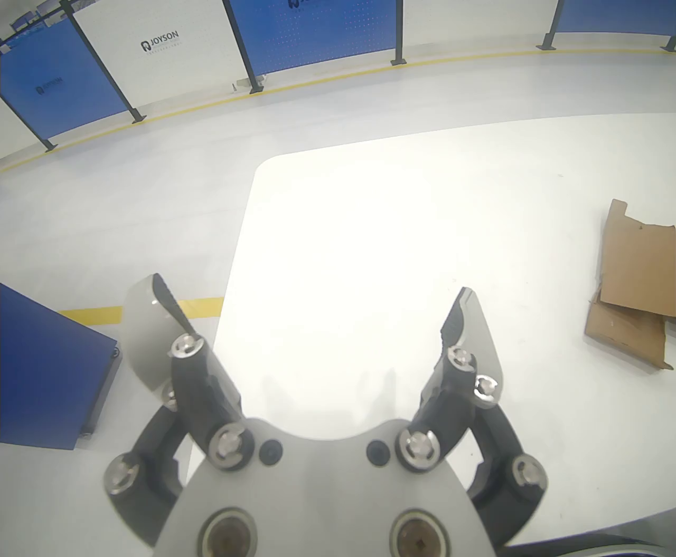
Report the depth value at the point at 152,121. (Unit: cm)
The point at 152,121 sits about 273.1 centimeters away.
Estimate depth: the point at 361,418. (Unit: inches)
9.5 inches from the camera.
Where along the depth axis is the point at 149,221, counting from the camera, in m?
It's roughly 1.641 meters from the lens.
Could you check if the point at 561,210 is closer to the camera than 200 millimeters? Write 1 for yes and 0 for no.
0
